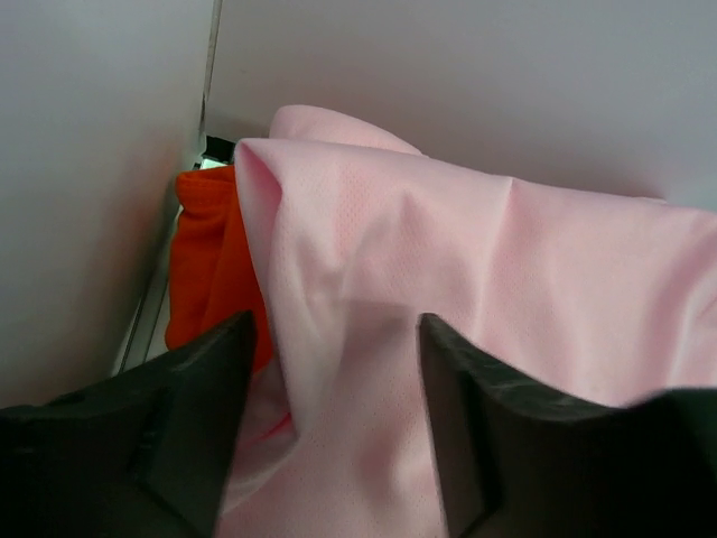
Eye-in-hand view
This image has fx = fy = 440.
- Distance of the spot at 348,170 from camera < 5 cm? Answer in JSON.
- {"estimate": false}
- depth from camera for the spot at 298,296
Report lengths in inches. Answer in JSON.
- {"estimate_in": 4.6}
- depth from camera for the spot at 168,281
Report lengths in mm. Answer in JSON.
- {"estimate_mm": 198}
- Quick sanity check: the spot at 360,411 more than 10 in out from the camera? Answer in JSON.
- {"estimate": false}
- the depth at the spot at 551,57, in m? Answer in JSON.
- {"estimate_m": 0.176}
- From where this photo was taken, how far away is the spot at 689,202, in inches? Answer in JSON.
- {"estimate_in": 10.2}
